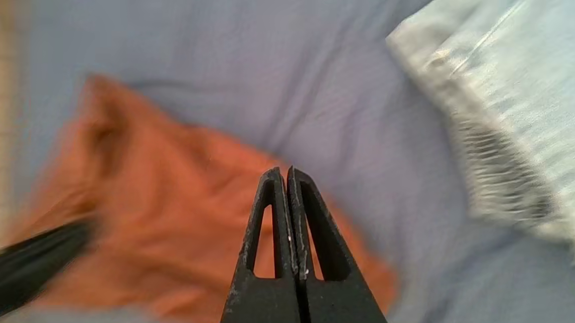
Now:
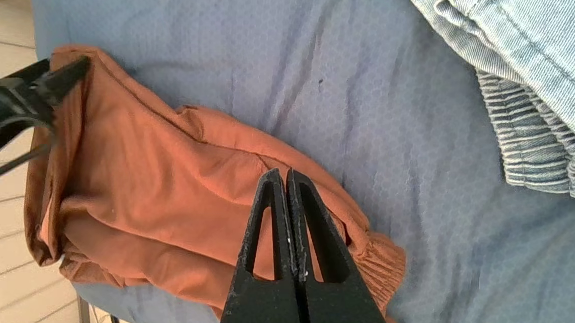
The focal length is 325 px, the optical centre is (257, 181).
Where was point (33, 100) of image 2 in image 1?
moved
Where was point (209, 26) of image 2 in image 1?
[219, 54]
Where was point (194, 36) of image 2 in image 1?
[203, 61]
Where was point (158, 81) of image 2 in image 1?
[160, 99]
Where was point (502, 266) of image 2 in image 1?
[471, 284]
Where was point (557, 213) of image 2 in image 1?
[513, 239]
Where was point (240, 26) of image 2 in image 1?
[250, 58]
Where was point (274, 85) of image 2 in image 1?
[278, 114]
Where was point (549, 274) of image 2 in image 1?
[507, 291]
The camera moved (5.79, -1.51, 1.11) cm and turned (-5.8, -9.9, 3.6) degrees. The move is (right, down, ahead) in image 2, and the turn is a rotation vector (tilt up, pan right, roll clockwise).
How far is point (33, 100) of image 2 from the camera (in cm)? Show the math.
Match in image 1: it moved, so can't triangulate
Depth ≈ 30.3 cm
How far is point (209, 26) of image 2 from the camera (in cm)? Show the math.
Match in image 1: (219, 54)
Lens distortion: small
Corrected for the turn = (219, 54) rotated by (5.8, 9.9, -3.6) degrees = (266, 16)
Disparity in x = 266 - 209 = 57 px
Pixels from centre = 266 - 257 = 9 px
Depth = (focal length × move right - pixels from centre × move ahead) / disparity = (325 × 5.79 - 9 × 1.11) / 57 = (1881.75 - 9.99) / 57 = 1871.76 / 57 = 32.8 cm
